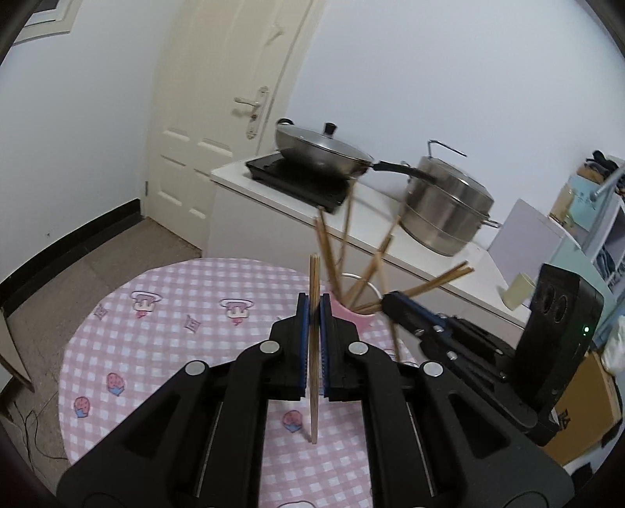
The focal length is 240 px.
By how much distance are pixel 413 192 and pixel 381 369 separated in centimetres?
67.5

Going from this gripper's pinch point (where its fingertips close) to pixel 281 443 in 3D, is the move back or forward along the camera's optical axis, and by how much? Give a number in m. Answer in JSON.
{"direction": "forward", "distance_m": 0.076}

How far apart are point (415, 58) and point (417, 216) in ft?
2.099

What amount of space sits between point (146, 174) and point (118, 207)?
0.986 feet

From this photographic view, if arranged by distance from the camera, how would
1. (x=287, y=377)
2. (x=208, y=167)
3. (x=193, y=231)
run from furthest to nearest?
1. (x=193, y=231)
2. (x=208, y=167)
3. (x=287, y=377)

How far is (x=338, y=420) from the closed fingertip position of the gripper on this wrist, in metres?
0.236

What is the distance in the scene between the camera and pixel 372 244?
0.545 metres

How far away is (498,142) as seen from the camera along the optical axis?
0.707m

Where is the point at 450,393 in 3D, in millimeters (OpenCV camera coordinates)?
(38, 43, 50)

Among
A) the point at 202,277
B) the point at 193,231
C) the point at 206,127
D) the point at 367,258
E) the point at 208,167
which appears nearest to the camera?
the point at 202,277

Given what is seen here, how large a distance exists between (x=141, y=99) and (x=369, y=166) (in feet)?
4.704

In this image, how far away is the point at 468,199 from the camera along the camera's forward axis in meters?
0.549

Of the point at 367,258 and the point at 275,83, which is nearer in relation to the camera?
the point at 367,258

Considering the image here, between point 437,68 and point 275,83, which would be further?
point 275,83

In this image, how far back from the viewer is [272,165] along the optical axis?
0.640m

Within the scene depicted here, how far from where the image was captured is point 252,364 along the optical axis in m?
0.069

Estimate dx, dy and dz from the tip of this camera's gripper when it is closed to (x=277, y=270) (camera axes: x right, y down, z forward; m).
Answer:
(-0.072, 0.023, 0.333)

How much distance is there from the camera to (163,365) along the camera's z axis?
9.14 inches

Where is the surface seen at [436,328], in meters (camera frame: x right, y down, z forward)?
(0.081, 0.058, 0.138)

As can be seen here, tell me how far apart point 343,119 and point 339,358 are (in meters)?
0.956

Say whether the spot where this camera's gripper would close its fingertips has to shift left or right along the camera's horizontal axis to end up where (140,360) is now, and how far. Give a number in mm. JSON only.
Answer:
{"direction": "left", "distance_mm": 222}

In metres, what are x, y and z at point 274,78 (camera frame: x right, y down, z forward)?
(-0.174, -0.694, 0.854)

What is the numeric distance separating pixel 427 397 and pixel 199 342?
31.3cm

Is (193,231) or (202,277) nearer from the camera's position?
(202,277)

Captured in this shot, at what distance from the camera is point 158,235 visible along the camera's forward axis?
1366 mm

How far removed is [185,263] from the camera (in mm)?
390

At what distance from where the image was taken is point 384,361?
0.070 m
